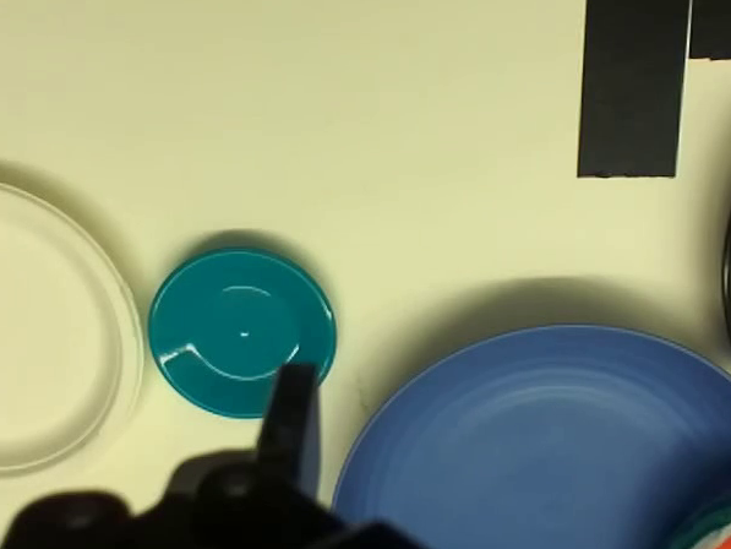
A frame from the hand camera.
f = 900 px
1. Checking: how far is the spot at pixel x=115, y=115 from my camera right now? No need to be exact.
18 inches
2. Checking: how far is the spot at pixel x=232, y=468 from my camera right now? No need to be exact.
5 inches
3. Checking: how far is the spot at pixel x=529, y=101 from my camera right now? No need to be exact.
18 inches
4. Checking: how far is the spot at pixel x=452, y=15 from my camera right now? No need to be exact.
17 inches
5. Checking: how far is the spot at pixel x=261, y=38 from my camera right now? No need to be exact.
18 inches
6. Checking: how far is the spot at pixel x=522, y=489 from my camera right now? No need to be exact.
20 inches
